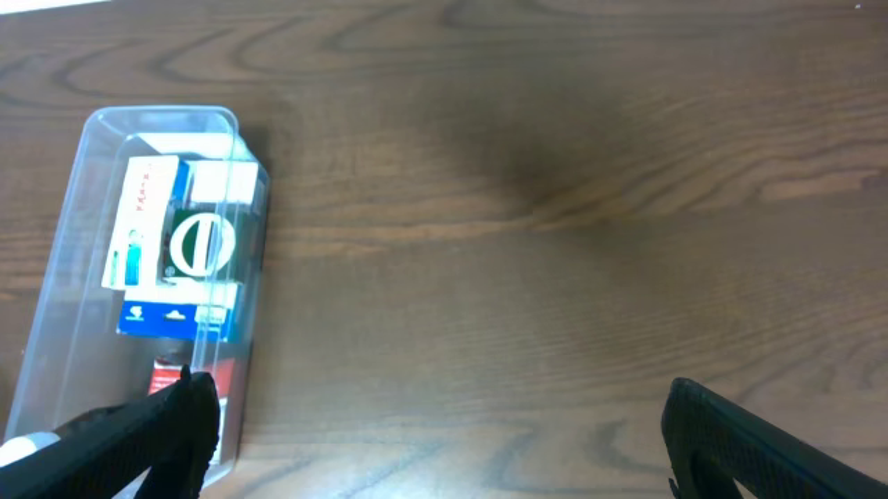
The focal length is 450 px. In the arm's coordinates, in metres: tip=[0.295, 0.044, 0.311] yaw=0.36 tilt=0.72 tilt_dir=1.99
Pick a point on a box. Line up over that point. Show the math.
Box: pixel (88, 366)
Spot straight below the gripper: (461, 389)
Error right in the picture ≈ -0.297 m
Error up in the picture ≈ 0.016 m
Picture right, in the arm's axes = (cos(yaw), sin(yaw)) = (cos(0.36), sin(0.36)) = (0.936, 0.352)
Picture up, in the arm's axes = (-sin(yaw), cos(yaw)) = (-0.352, 0.936)
Move = error right * picture right + error up * picture up = -0.297 * (0.936, 0.352) + 0.016 * (-0.352, 0.936) = (-0.284, -0.090) m
Goal = tip + move = (0.295, 0.044) + (-0.284, -0.090) = (0.011, -0.046) m
Length of the move = sqrt((-0.284)^2 + (-0.090)^2) = 0.298 m
Lined up already (within 0.02 m)? 0.298 >= 0.02, so no
